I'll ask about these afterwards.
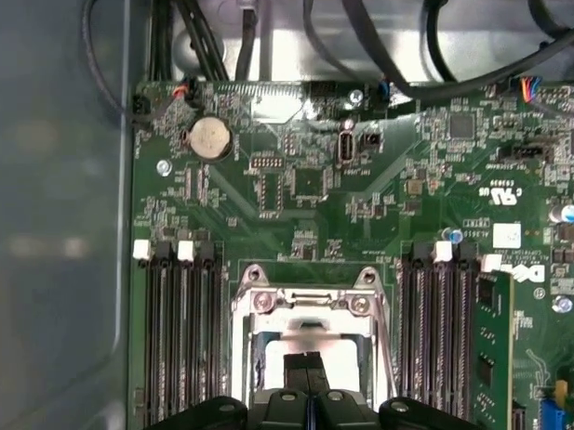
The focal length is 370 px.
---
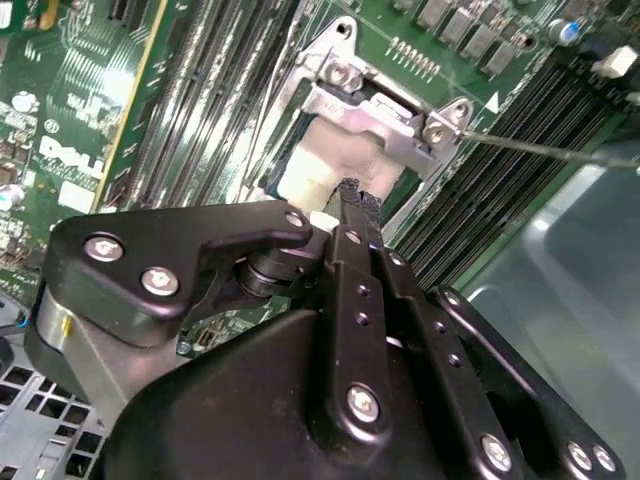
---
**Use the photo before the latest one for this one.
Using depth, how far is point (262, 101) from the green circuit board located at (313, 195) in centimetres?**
approx. 5.3 cm

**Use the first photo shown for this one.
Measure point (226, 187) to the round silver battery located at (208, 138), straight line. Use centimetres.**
approx. 2.5 cm

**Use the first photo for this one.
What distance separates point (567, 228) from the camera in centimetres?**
approx. 17.4 cm

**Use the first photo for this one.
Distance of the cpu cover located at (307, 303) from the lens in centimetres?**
approx. 17.5 cm

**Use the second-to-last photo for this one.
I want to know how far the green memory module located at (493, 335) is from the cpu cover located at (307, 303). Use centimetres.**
approx. 8.1 cm

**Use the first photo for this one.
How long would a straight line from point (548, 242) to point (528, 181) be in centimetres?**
approx. 3.1 cm

